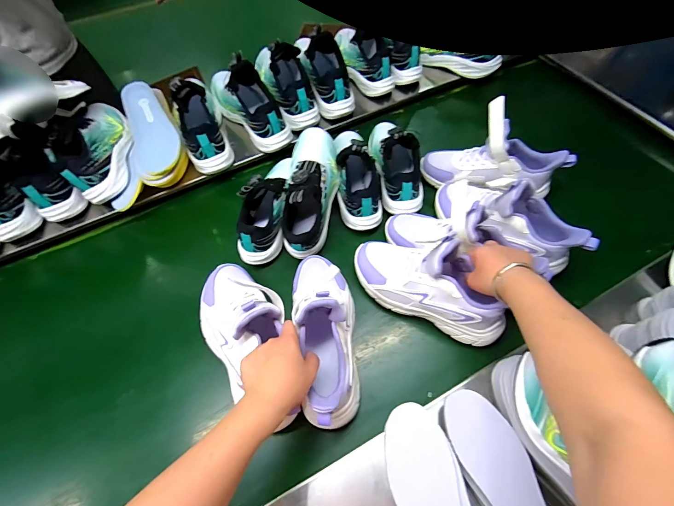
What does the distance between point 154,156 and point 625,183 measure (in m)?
1.052

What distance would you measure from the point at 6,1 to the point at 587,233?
43.31 inches

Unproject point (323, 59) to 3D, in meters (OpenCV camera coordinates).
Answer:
(-0.033, -0.470, 0.748)

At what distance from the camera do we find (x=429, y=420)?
370mm

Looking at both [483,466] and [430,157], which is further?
[430,157]

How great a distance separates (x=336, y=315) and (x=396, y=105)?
58.5cm

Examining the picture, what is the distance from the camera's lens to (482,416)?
387 mm

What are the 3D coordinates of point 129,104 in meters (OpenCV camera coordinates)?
(-0.406, -0.290, 0.602)

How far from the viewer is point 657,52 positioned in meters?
0.803

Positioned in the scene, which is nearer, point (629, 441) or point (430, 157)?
point (629, 441)

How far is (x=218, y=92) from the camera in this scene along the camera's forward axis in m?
0.693

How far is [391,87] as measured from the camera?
728mm

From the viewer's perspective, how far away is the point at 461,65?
2.423ft

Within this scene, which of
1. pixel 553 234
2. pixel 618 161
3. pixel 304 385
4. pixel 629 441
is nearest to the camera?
pixel 629 441

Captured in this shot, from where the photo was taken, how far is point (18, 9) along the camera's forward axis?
2.011ft

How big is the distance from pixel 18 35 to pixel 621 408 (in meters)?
1.086

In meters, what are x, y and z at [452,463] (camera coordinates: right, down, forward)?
(0.131, 0.239, 0.350)

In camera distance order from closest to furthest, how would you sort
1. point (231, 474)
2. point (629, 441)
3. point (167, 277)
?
1. point (629, 441)
2. point (231, 474)
3. point (167, 277)

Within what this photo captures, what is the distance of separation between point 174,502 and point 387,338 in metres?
0.334

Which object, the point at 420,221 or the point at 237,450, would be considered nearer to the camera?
the point at 237,450

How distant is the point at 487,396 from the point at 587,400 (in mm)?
229

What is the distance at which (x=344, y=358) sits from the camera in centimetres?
39.6

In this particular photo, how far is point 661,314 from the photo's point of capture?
0.384m
